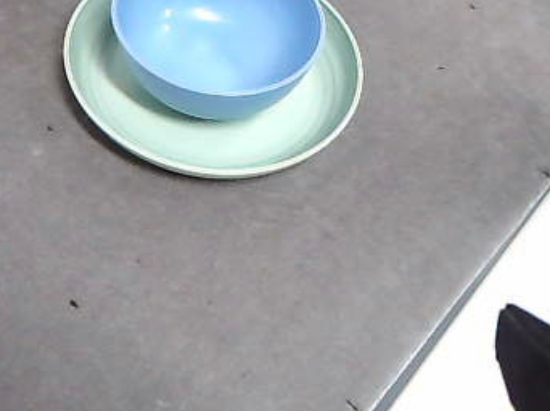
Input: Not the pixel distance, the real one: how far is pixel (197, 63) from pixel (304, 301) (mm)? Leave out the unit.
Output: 184
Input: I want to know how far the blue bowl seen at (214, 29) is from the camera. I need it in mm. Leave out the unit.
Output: 513
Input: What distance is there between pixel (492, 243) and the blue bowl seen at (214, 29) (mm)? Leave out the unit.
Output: 236
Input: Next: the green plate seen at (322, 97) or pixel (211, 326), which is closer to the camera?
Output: pixel (211, 326)
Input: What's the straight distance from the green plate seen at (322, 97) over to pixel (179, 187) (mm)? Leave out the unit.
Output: 123
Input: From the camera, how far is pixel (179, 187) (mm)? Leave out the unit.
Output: 447
